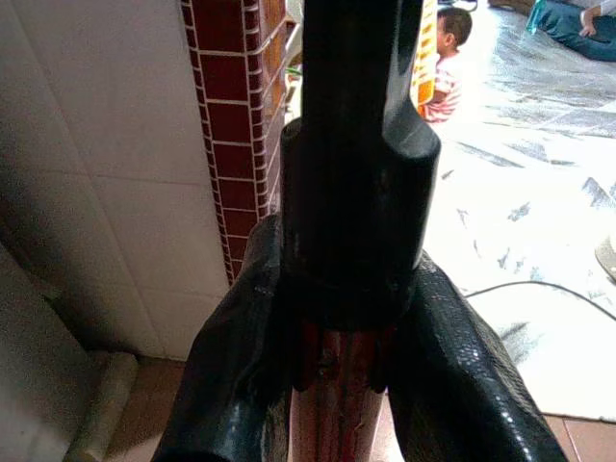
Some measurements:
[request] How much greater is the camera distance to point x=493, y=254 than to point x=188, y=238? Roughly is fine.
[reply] 549 millimetres
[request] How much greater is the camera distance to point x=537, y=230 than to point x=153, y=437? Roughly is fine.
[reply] 443 millimetres
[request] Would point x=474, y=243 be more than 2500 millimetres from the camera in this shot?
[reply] no
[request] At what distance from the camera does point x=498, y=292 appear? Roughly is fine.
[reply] 1053 millimetres
